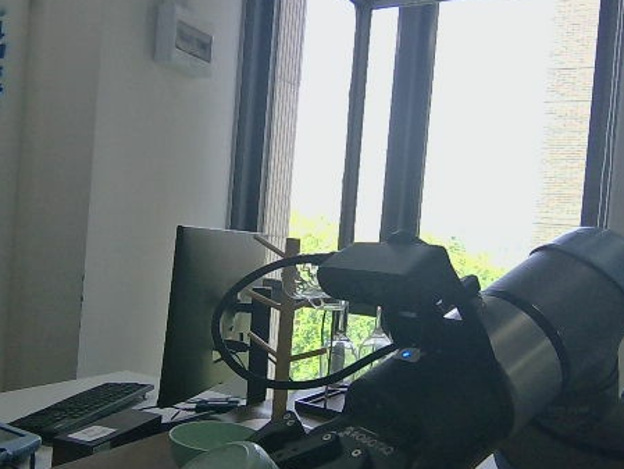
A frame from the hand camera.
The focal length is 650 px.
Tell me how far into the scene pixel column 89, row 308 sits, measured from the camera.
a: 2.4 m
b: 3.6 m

a

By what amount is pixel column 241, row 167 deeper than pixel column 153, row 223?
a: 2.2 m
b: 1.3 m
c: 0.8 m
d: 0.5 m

d

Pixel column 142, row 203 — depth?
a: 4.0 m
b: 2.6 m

b

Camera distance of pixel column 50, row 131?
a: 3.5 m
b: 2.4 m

b

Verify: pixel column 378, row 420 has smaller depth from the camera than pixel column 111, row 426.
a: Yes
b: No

a

